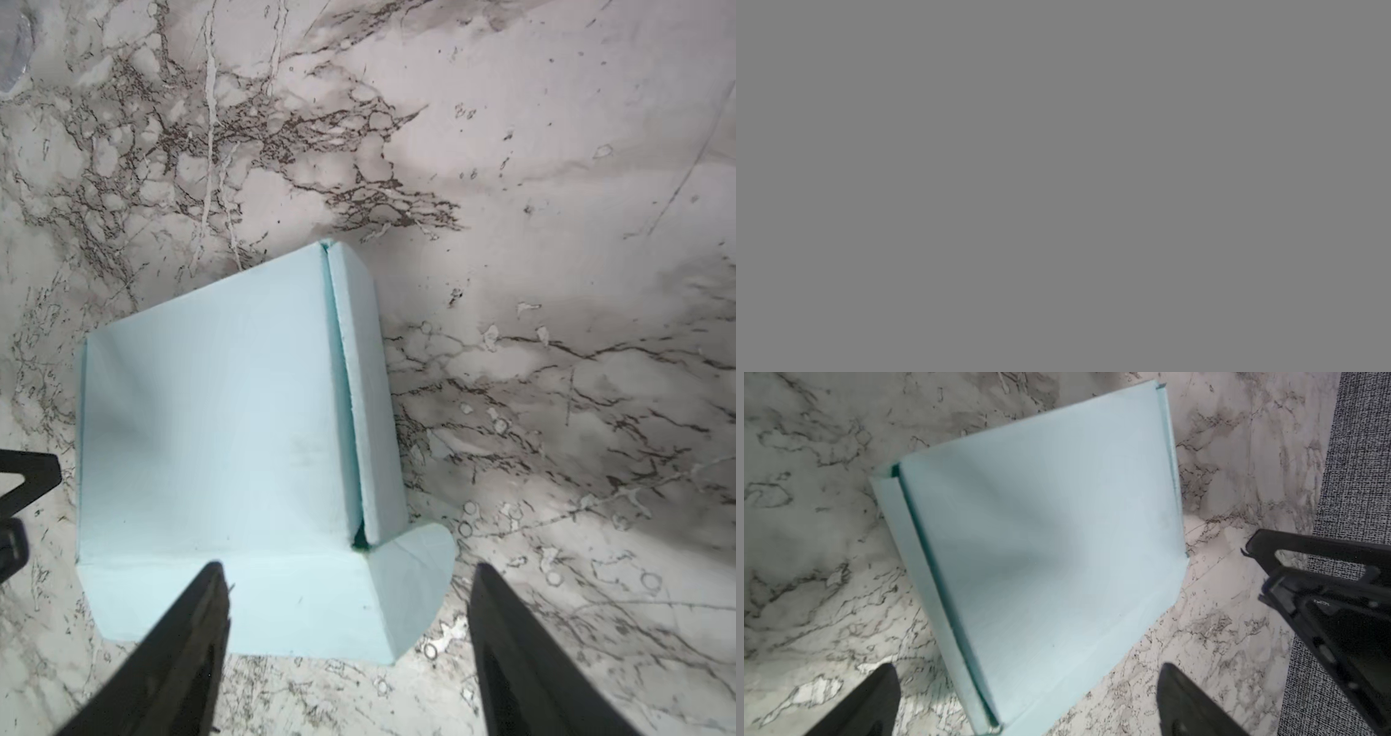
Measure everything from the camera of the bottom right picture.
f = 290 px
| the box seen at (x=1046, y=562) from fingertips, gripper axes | right 10 millimeters, up 16 millimeters and forward 39 millimeters |
